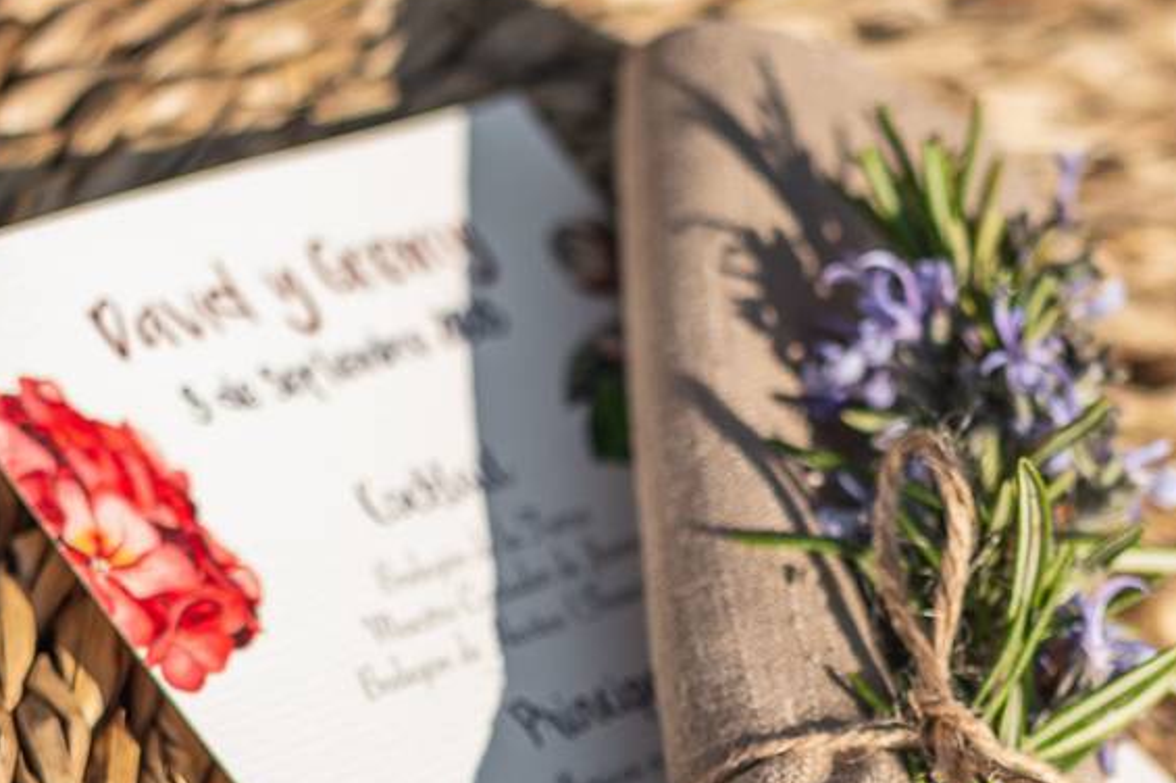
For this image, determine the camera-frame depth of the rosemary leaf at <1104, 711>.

36.6cm

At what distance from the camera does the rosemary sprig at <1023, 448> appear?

37.8cm

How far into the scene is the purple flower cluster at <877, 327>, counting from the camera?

38.4cm

